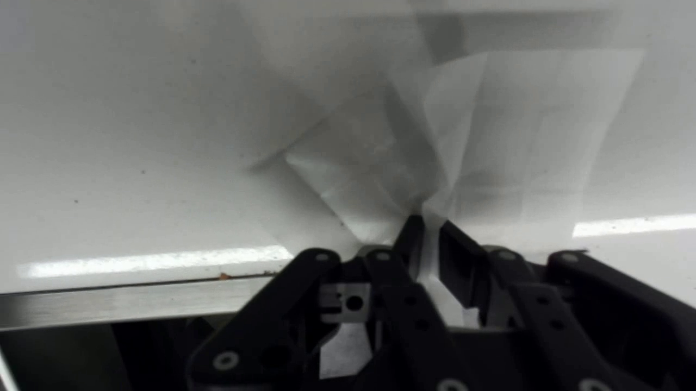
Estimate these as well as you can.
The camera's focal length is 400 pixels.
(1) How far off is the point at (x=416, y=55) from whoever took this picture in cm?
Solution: Roughly 14.5 cm from the viewpoint.
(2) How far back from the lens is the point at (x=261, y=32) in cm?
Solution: Looks like 14.1 cm.
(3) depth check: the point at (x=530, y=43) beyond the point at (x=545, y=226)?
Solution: nope
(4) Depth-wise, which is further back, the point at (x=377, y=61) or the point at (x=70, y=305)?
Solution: Probably the point at (x=70, y=305).
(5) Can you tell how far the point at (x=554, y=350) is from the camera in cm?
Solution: Maybe 7.8 cm.
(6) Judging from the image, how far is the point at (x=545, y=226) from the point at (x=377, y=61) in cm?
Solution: That's roughly 10.0 cm.
